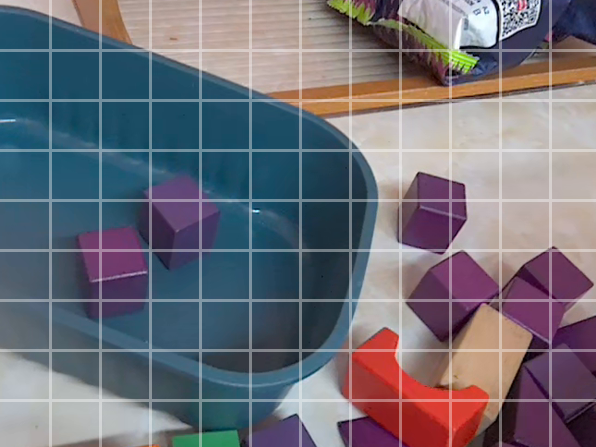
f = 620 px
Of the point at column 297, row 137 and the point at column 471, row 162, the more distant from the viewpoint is the point at column 471, row 162.
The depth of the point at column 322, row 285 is 33 centimetres.
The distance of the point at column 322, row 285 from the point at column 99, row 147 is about 15 centimetres.
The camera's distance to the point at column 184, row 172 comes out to 37 centimetres.
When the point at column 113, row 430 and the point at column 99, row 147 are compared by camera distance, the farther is the point at column 99, row 147.
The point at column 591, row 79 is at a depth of 56 centimetres.
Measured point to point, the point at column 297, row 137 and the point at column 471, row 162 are 17 centimetres apart.
